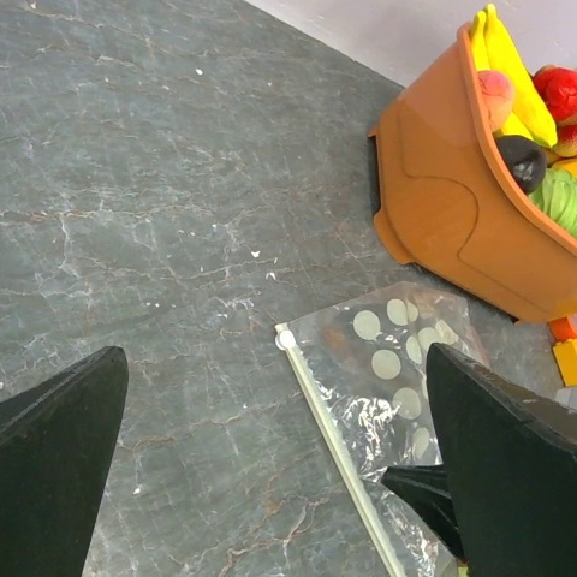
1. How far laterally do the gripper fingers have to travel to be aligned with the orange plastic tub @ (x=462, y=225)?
right 19.0cm
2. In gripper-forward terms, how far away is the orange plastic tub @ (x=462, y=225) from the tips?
30.8cm
